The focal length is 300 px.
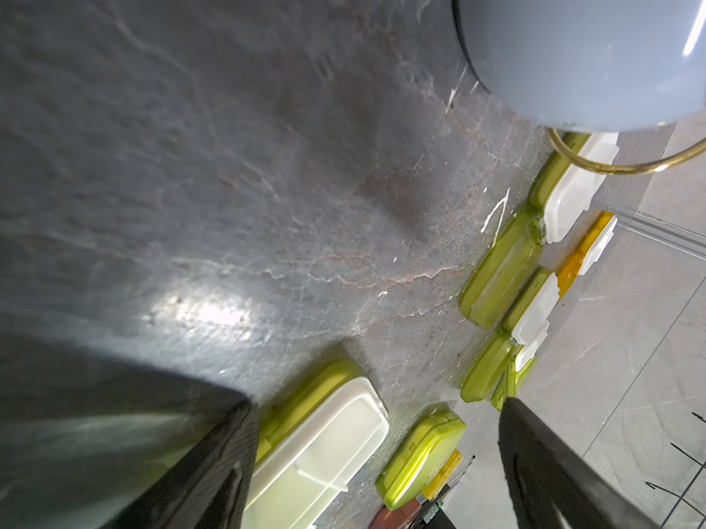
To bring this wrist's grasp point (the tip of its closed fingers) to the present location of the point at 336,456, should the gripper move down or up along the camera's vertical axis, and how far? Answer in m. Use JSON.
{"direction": "down", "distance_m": 0.023}

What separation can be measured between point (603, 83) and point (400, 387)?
0.163 m

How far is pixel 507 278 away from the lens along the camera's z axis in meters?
0.184

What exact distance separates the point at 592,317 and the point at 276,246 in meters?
0.938

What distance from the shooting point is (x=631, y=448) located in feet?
2.079

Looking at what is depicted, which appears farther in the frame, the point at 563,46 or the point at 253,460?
the point at 253,460

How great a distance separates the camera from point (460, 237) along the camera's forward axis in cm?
13.5

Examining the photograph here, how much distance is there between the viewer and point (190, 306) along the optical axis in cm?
6.9

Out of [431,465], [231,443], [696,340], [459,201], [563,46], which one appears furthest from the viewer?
[696,340]

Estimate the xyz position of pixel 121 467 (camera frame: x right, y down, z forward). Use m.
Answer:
(-0.056, 0.046, 0.079)

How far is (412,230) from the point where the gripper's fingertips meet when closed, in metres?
0.062

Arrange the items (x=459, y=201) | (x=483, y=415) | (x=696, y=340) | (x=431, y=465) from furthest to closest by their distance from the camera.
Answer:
(x=696, y=340) > (x=483, y=415) > (x=431, y=465) > (x=459, y=201)

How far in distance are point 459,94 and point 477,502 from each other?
0.971m

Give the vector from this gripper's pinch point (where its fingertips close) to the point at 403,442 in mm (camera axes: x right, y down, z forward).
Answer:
(33, 85, 141)

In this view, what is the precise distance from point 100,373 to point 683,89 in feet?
0.422

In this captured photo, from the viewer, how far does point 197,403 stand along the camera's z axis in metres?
0.084

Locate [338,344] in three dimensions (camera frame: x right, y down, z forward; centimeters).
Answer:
(-0.5, 2.8, 11.3)

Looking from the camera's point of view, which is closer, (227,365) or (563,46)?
(563,46)

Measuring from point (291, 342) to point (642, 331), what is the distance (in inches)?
37.11

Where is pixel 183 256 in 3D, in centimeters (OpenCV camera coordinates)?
(-3.4, -0.2, 6.3)

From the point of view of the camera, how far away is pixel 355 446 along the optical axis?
123 millimetres

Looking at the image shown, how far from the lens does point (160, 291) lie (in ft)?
0.209

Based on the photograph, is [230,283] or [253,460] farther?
[253,460]

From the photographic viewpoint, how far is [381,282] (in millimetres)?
111

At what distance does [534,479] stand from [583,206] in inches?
6.80

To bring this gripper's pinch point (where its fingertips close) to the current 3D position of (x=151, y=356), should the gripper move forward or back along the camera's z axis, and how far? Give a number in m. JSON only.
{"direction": "back", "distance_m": 0.027}

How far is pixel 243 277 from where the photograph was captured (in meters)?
0.074
